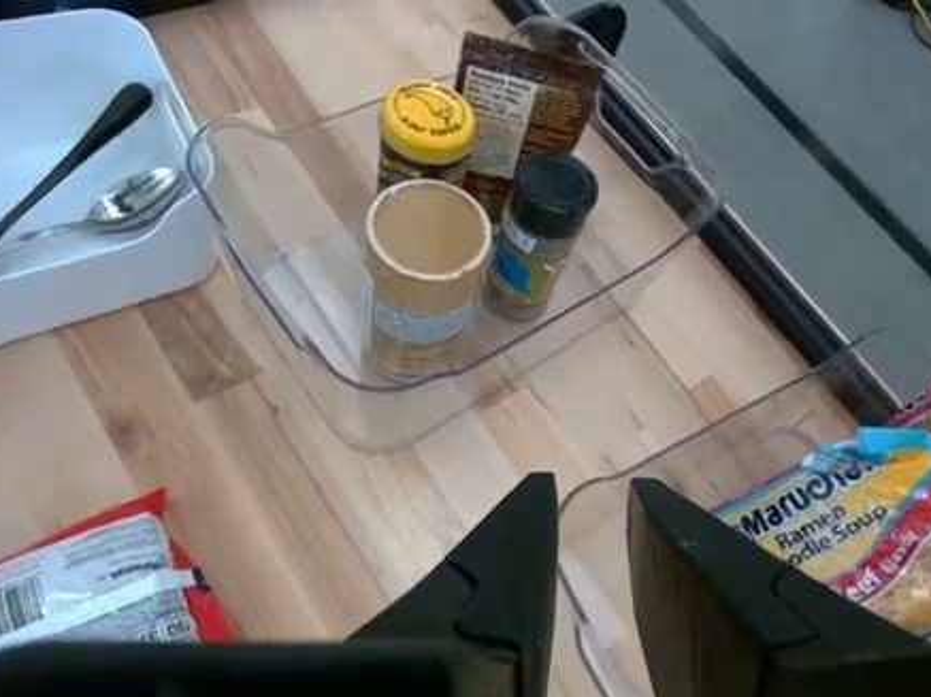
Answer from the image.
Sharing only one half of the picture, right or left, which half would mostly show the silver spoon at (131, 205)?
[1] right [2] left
2
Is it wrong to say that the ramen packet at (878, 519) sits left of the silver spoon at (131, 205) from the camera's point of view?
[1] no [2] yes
2
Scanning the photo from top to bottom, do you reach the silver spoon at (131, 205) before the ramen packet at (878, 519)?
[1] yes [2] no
1
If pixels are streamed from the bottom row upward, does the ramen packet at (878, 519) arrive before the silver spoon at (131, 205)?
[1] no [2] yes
2
